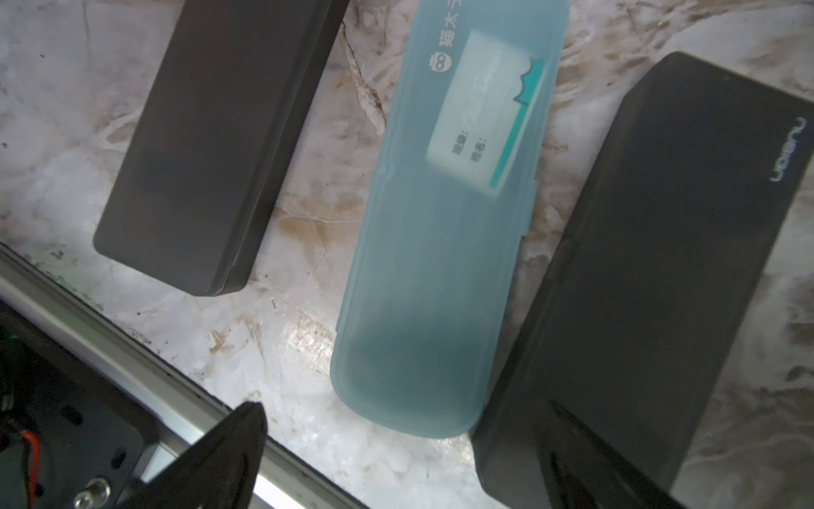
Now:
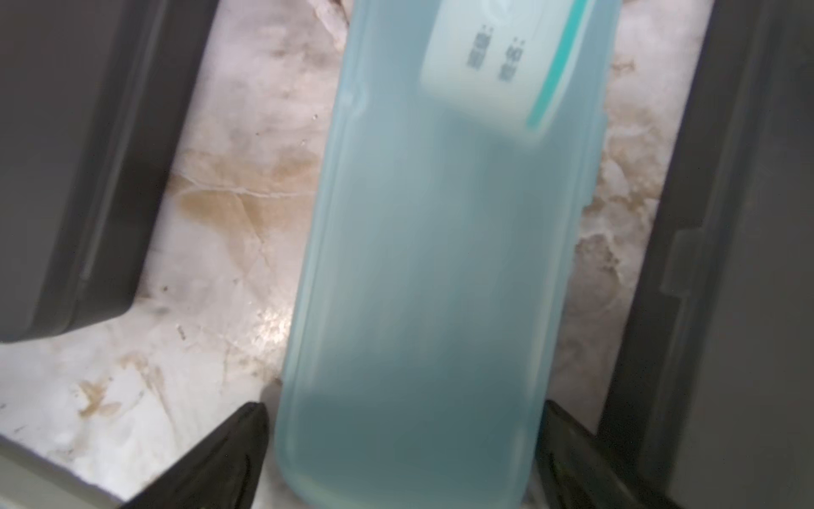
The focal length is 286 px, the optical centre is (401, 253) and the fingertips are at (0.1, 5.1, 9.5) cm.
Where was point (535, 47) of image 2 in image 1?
[492, 143]
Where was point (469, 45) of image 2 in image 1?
[453, 141]
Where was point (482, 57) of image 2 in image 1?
[461, 148]
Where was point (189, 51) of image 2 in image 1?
[293, 136]
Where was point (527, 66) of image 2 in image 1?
[487, 154]
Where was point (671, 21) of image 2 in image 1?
[592, 119]
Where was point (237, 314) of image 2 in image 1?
[308, 294]
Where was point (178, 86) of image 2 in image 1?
[286, 157]
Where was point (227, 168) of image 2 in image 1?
[308, 204]
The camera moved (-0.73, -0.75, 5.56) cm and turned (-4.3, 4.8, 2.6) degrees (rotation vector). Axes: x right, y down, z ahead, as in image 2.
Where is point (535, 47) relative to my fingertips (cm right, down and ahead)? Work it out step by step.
In image 1: (492, 143)
Lens distortion: small
Without the rotation = (492, 143) rotated by (4.3, -4.8, -2.6) degrees = (463, 117)
Shift in x = 463 - 535 = -72 px
Pixels from centre = 463 - 401 = 62 px
Depth = (focal length * move right - pixels from centre * move ahead) / shift = (286 * (-0.73) - 62 * 5.56) / (-72) = (-208.78 - 344.72) / (-72) = -553.5 / (-72) = 7.7 cm
Right of the camera: about 3.6 cm
Down from the camera: about -5.2 cm
From the fingertips = (right, down, depth) - fingertips = (3.6, -5.2, 7.7) - (0.1, 5.1, 9.5) = (3.5, -10.3, -1.8) cm
Between the fingers? no
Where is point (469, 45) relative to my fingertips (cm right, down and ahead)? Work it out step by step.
In image 1: (453, 141)
Lens distortion: small
Without the rotation = (453, 141) rotated by (4.3, -4.8, -2.6) degrees = (424, 115)
Shift in y = 115 - 45 = 70 px
Pixels from centre = 115 - 253 = -138 px
Depth = (focal length * move down - pixels from centre * move ahead) / shift = (286 * (-0.75) - (-138) * 5.56) / 70 = (-214.5 - (-767.28)) / 70 = 552.78 / 70 = 7.9 cm
Right of the camera: about 1.9 cm
Down from the camera: about -5.4 cm
From the fingertips = (right, down, depth) - fingertips = (1.9, -5.4, 7.9) - (0.1, 5.1, 9.5) = (1.8, -10.5, -1.6) cm
Between the fingers? no
